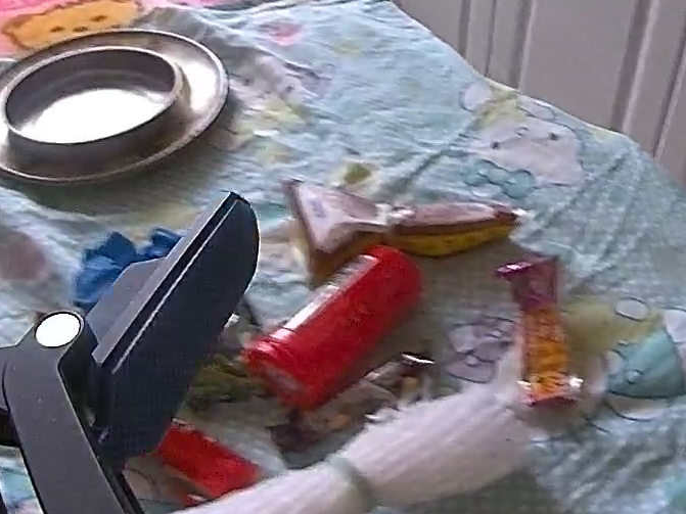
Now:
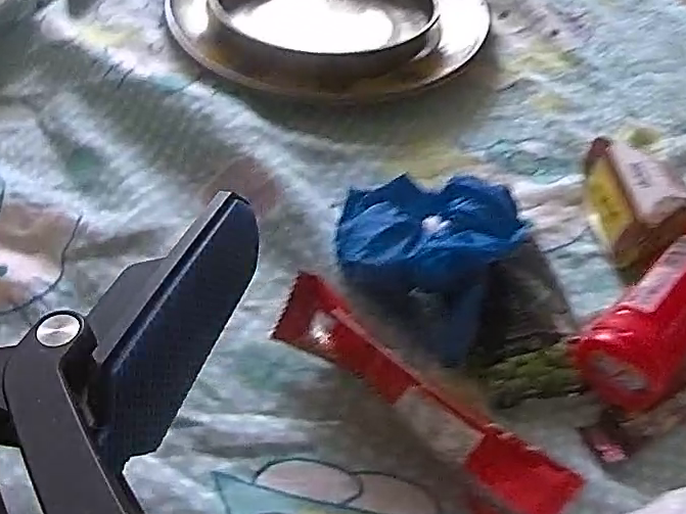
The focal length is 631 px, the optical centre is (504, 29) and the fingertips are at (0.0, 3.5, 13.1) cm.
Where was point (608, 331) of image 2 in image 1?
[268, 344]
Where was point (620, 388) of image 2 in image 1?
[287, 392]
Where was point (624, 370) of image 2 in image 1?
[281, 376]
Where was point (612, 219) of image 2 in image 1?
[303, 250]
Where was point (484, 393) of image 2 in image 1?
[183, 400]
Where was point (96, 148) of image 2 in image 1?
out of view
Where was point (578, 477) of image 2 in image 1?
[254, 466]
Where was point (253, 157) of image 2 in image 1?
[26, 235]
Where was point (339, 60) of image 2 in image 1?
[97, 146]
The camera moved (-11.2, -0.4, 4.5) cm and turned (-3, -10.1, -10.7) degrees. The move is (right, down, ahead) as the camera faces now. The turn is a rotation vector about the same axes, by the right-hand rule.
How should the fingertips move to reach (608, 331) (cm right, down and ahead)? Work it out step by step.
Match in image 1: (268, 344)
Lens distortion: too large to triangulate
Depth by eye ≈ 19.4 cm
Right of the camera ≈ 3.5 cm
Down from the camera ≈ 10.3 cm
From the fingertips = (right, down, depth) - fingertips = (3.5, 10.3, 19.4) - (0.0, 3.5, 13.1) = (3.5, 6.8, 6.3) cm
Between the fingers? no
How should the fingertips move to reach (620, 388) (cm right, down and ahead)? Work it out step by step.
Match in image 1: (287, 392)
Lens distortion: too large to triangulate
Depth by eye ≈ 18.8 cm
Right of the camera ≈ 3.9 cm
Down from the camera ≈ 12.3 cm
From the fingertips = (right, down, depth) - fingertips = (3.9, 12.3, 18.8) - (0.0, 3.5, 13.1) = (3.9, 8.8, 5.7) cm
Between the fingers? no
